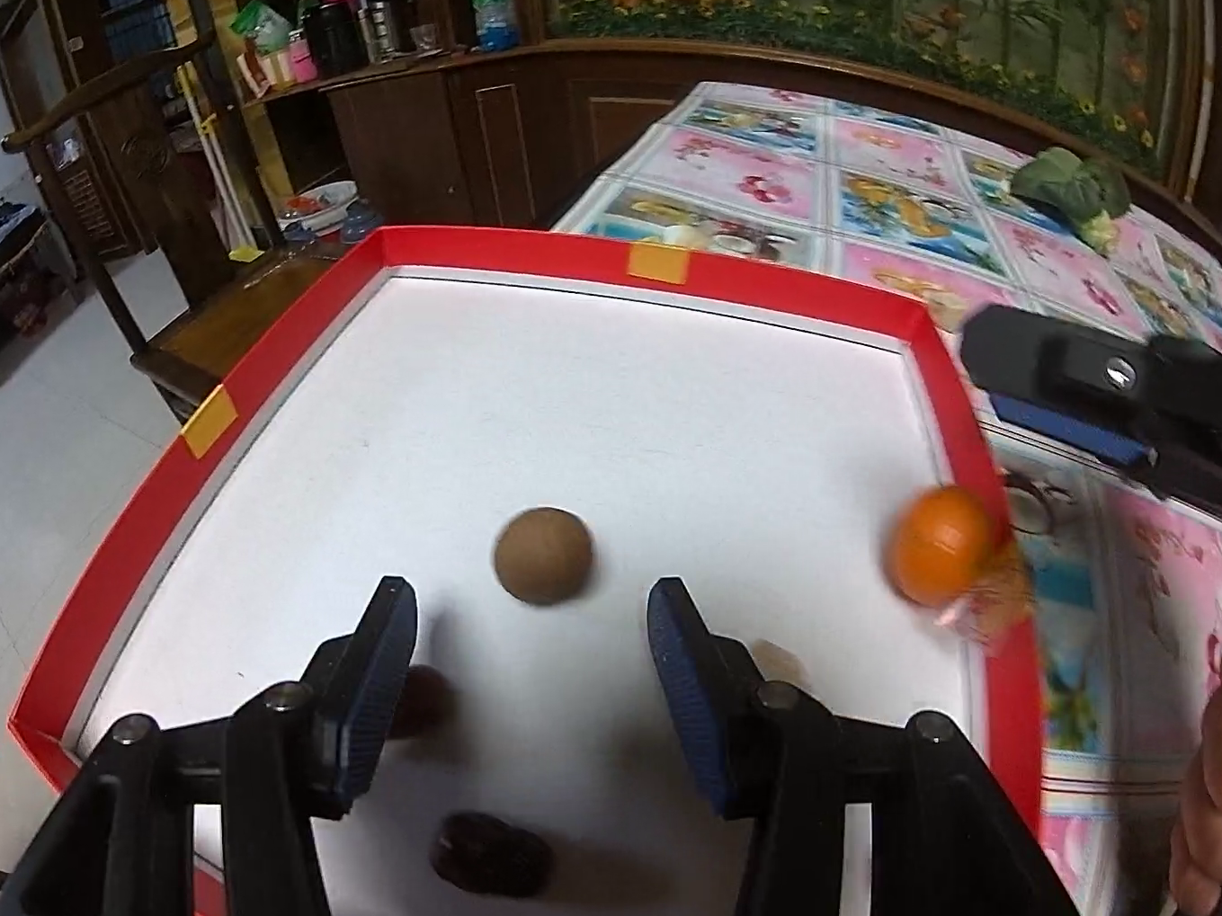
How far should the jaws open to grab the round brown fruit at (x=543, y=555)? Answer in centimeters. Roughly 2.6 centimeters.
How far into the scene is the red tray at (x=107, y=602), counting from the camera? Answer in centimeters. The red tray at (x=107, y=602) sits about 12.6 centimeters away.
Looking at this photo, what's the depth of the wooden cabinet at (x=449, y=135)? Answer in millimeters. It's 1256 millimeters away.
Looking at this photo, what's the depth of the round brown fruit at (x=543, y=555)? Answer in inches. 5.1 inches from the camera.
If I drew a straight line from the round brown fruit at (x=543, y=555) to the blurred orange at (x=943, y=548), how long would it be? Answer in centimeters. ~10.7 centimeters
